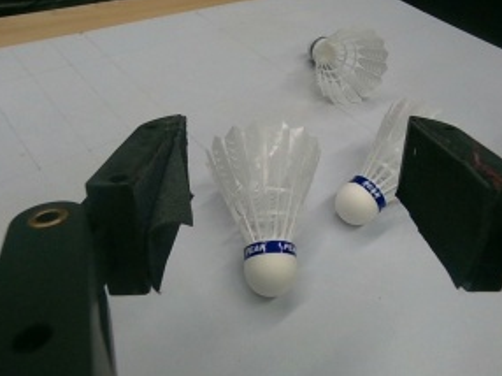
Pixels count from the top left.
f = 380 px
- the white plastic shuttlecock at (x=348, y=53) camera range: 325 mm
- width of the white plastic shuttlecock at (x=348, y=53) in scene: 59 mm
